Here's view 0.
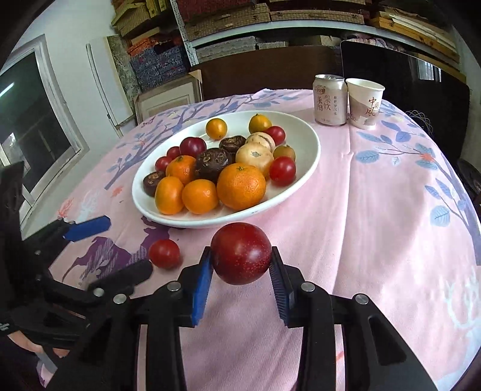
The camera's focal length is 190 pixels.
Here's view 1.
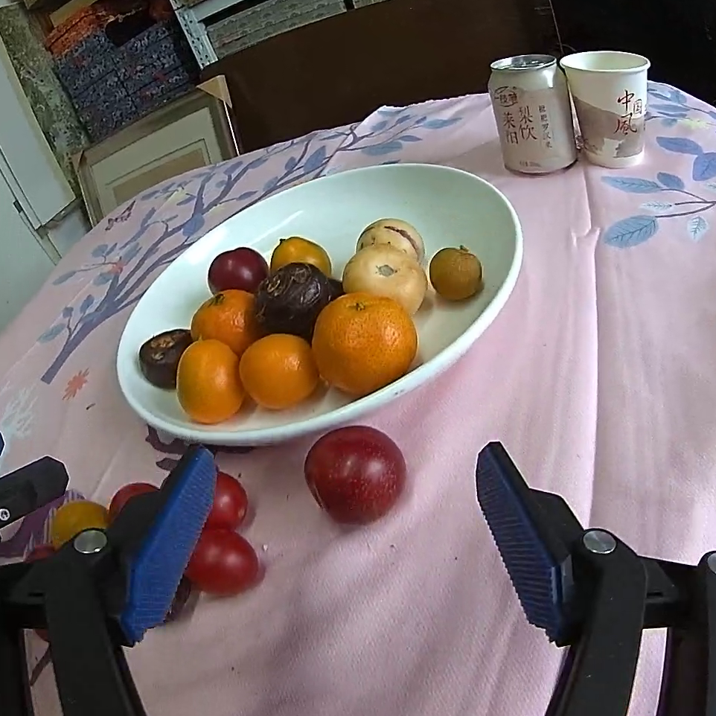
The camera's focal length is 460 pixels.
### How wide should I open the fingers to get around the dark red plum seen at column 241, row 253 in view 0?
About 3.7 cm

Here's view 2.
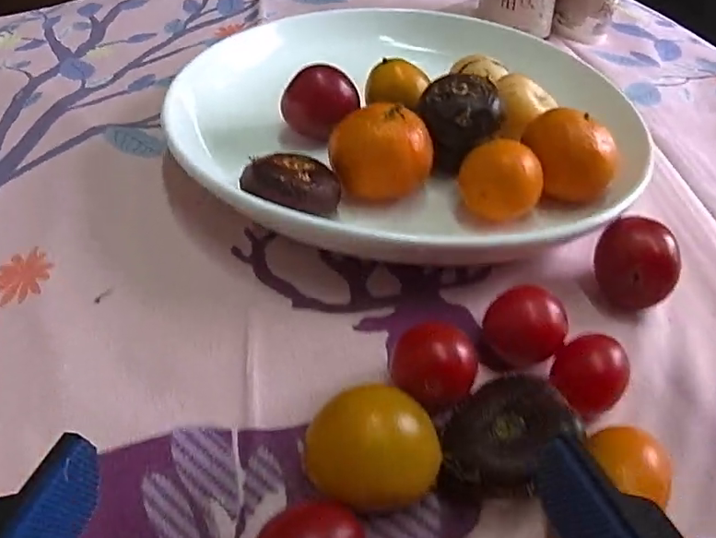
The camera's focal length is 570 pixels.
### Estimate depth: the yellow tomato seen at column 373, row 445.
About 14.6 cm

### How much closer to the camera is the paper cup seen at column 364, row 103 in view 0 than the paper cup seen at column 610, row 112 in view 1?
4.7 cm

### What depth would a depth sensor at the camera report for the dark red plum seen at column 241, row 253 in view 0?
About 10.3 cm

